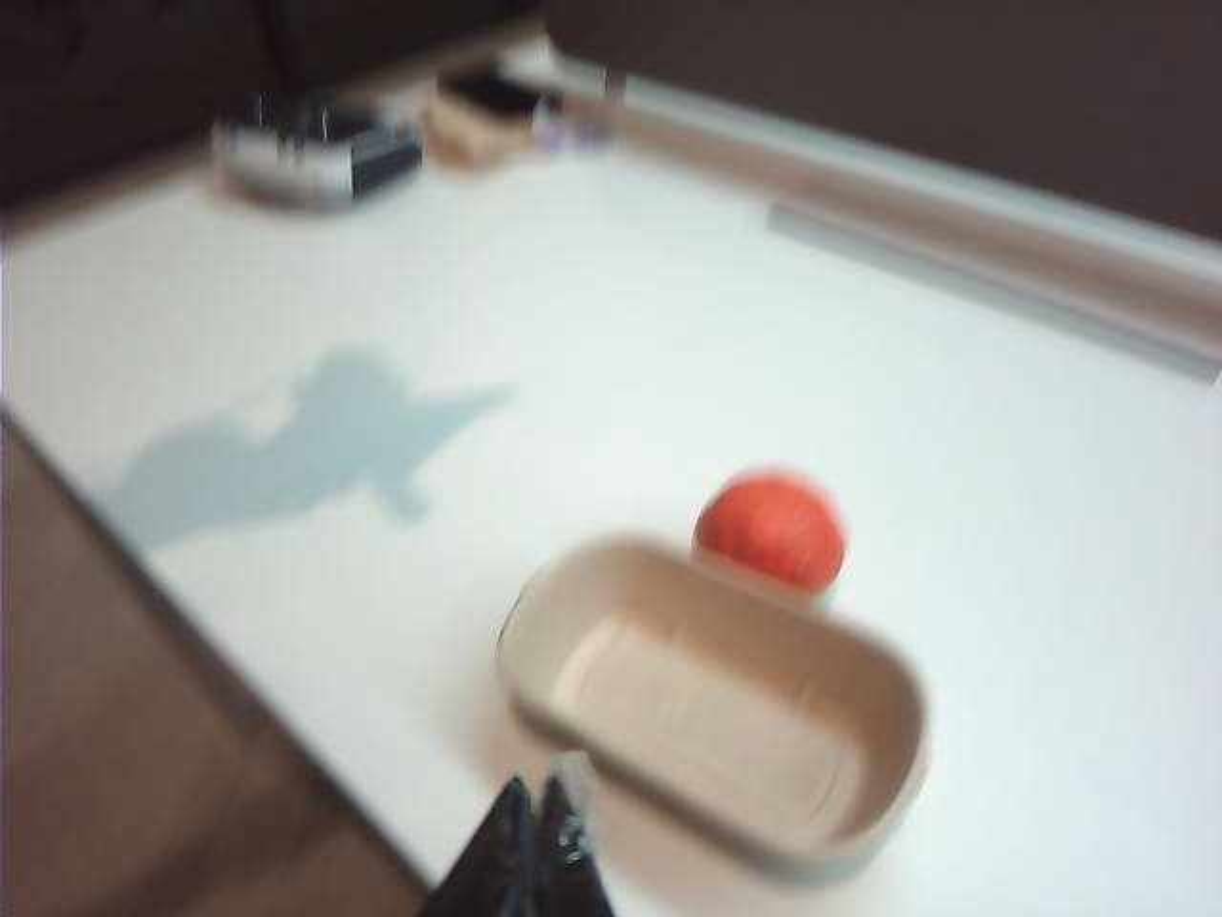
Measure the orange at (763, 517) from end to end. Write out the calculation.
True size ≈ 6.9 cm
Endpoints: (716, 495), (842, 554)
Size in pixels = √((842 − 716)² + (554 − 495)²) = 139 px
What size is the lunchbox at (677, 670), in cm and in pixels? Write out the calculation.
True size ≈ 19.1 cm
Endpoints: (532, 581), (906, 810)
Size in pixels = √((906 − 532)² + (810 − 581)²) = 439 px
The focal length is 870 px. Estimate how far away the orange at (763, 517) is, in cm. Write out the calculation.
Distance from the camera = focal length × true size ÷ size in pixels = 870 × 6.9 ÷ 139 = 43.2 cm
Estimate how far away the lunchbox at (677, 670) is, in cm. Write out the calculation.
Distance from the camera = focal length × true size ÷ size in pixels = 870 × 19.1 ÷ 439 = 37.9 cm
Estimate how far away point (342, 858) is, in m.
1.06
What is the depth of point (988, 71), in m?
0.70
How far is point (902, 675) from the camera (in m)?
0.38
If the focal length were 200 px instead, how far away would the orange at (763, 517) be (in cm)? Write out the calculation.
Distance from the camera = focal length × true size ÷ size in pixels = 200 × 6.9 ÷ 139 = 9.9 cm
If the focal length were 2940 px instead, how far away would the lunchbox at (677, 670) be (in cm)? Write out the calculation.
Distance from the camera = focal length × true size ÷ size in pixels = 2940 × 19.1 ÷ 439 = 127.9 cm
